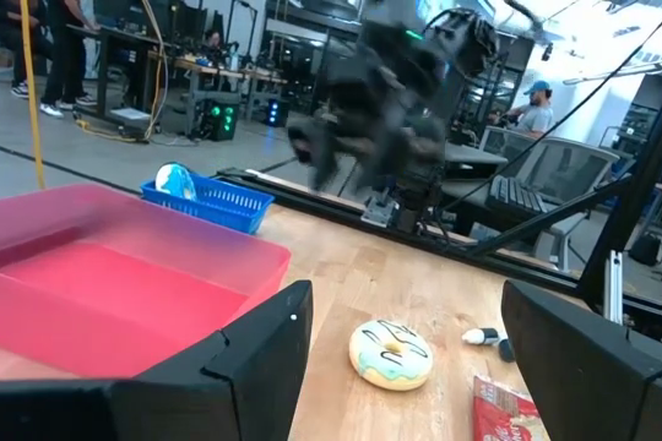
Prompt: Check the distance from my fingertips to the donut located at x=389, y=349.
Response: I'd put it at 28.3 cm.

